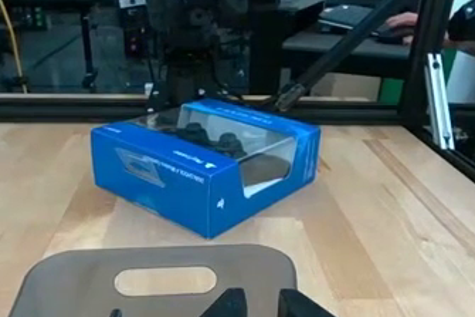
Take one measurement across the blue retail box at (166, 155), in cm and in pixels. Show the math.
Actual size ≈ 22.6 cm
Endpoints: (91, 135), (295, 191)
Size in pixels = √((295 - 91)² + (191 - 135)²) = 212 px
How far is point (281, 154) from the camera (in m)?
0.485
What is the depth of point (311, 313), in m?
0.089
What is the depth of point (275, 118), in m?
0.522
